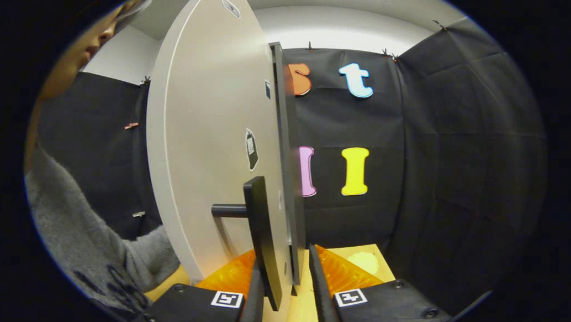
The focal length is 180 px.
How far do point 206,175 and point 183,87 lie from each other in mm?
67

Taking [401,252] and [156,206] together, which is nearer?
[401,252]

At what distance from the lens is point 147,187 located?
896mm

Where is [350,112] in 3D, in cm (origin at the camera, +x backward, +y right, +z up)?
(-84.0, 33.3, 28.4)

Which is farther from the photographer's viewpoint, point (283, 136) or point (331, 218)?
point (331, 218)

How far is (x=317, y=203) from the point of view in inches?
34.46

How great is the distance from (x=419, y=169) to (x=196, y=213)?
991 millimetres

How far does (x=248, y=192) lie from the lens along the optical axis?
98 millimetres

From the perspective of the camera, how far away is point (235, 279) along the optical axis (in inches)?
3.13

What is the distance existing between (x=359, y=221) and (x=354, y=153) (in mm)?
423

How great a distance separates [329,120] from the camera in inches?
33.47

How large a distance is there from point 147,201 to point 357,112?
142.4cm

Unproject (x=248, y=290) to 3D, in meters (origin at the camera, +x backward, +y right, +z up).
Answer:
(-0.068, -0.020, -0.077)

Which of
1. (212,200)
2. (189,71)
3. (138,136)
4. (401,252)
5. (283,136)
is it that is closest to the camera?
(189,71)

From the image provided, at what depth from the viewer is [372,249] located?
0.692 m

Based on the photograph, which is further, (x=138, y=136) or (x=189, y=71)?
(x=138, y=136)

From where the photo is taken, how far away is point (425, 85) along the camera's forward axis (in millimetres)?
627

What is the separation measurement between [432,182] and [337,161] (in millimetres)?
527

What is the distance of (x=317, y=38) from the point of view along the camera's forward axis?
32.90 inches

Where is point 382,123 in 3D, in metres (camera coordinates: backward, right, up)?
(-0.829, 0.520, 0.234)

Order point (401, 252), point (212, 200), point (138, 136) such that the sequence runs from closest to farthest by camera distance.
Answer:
point (212, 200)
point (401, 252)
point (138, 136)

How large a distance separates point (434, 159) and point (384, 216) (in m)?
0.461

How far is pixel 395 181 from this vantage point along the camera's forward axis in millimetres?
842
